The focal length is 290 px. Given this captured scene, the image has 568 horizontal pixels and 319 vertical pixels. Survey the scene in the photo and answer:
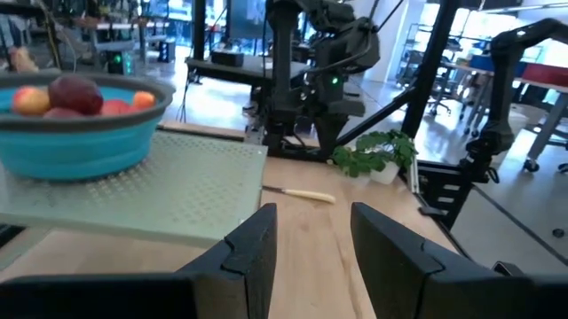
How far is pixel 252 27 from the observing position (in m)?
1.203

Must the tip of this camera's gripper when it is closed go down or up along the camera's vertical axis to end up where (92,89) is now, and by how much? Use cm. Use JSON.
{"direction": "up", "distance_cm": 9.5}

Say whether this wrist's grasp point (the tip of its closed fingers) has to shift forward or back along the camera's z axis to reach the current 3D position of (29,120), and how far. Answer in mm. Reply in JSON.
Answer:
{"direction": "forward", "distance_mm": 116}

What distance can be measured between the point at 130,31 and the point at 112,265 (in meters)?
5.197

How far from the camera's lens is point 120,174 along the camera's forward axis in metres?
0.317

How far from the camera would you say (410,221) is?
59.5 centimetres

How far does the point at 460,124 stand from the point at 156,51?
198.81 inches

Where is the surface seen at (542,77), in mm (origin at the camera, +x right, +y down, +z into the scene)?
(2929, -970, 3245)

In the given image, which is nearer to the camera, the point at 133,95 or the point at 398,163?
the point at 133,95

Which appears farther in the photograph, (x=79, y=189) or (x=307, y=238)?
(x=307, y=238)

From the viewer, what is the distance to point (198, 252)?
43.4cm

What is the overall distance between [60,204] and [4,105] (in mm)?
148

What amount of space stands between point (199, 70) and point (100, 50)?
3850 millimetres

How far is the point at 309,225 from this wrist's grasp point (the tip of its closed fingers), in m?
0.439

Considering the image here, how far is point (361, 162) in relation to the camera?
28.00 inches

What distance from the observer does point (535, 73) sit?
330.2 centimetres

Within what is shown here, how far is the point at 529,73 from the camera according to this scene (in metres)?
3.354

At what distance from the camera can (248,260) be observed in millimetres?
64

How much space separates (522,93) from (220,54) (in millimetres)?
4294

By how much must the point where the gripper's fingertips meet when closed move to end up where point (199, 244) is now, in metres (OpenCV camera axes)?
(-0.086, 0.053, 0.141)

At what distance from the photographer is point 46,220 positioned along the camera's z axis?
243mm

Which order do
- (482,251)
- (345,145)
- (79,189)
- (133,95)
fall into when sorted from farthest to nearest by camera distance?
(482,251) > (345,145) > (133,95) > (79,189)

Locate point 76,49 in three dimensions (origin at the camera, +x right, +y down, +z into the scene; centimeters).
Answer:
(-280.5, -151.7, 380.0)

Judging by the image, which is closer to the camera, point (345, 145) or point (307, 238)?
point (307, 238)

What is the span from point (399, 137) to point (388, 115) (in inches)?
3.12

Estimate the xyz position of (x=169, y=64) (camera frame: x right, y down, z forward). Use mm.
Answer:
(-2052, -1720, 5001)

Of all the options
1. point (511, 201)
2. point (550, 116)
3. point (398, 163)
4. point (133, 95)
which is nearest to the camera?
point (133, 95)
